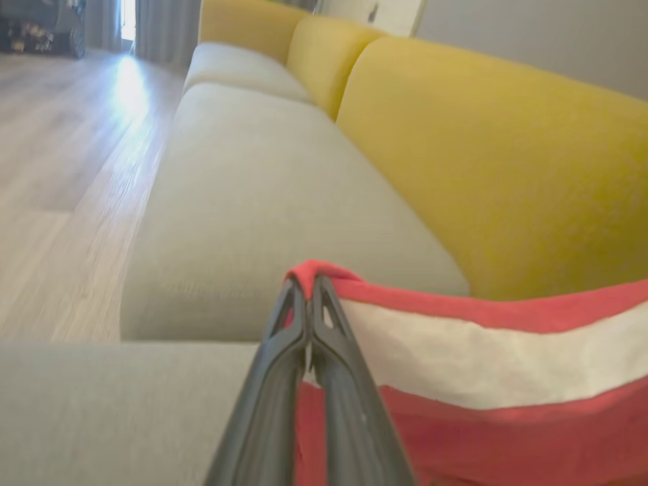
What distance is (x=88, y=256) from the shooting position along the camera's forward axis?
0.82 metres

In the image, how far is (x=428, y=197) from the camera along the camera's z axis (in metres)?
0.79

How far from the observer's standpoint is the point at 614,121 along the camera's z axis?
0.49m

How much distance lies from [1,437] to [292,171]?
0.60 metres

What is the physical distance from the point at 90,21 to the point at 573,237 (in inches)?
143.89

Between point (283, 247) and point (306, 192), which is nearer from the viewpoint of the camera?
point (283, 247)

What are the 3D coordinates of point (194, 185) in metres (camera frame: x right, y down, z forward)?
(-0.221, -0.098, 0.557)

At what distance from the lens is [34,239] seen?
81.1 cm

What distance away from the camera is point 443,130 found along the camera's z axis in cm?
78.5

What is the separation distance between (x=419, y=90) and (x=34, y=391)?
3.180 ft

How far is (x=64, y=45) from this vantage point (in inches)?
89.12

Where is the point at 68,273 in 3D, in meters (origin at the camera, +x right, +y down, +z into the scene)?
(-0.628, 0.073, 0.764)

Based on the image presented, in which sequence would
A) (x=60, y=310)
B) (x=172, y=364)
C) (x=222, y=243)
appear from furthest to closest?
(x=60, y=310) → (x=222, y=243) → (x=172, y=364)

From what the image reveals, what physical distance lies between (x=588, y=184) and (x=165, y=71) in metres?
3.12

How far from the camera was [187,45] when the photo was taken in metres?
2.95

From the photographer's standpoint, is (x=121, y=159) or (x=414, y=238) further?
(x=121, y=159)

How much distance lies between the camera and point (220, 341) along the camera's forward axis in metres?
0.41
